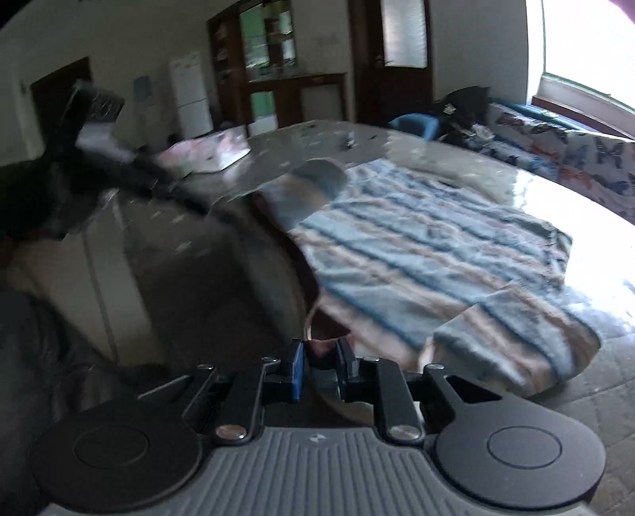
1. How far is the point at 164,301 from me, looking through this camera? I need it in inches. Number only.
11.4
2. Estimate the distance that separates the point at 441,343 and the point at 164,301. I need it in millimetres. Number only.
276
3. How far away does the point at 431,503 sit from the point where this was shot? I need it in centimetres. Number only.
3.6
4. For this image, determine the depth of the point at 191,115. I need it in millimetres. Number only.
3815
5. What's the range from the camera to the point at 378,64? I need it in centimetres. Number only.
232.1
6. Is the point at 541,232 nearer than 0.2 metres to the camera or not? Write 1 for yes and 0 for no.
0
